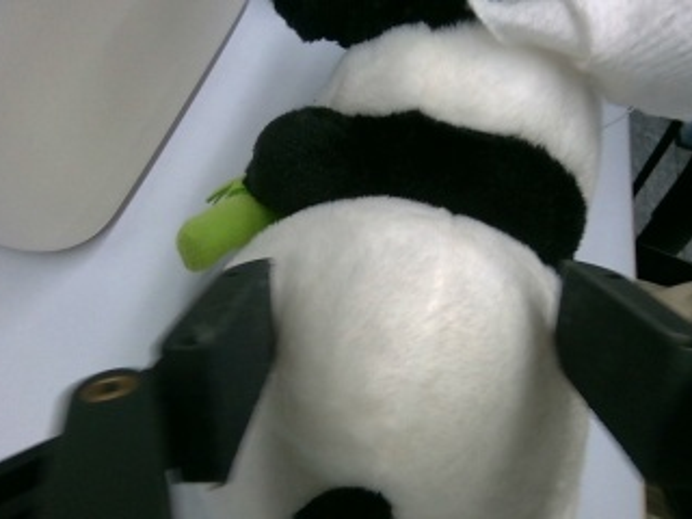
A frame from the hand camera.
Point column 643, row 249 vs point column 152, row 386: is the first one nearer the camera?
[A] Yes [B] No

[B] No

What is the distance between the camera and point column 489, row 59?
[A] 6.4 cm [B] 13.5 cm

[B] 13.5 cm

Is point column 375, row 143 farther from the camera than point column 284, row 42, or is it the other way around?
[A] point column 284, row 42 [B] point column 375, row 143

[A] point column 284, row 42

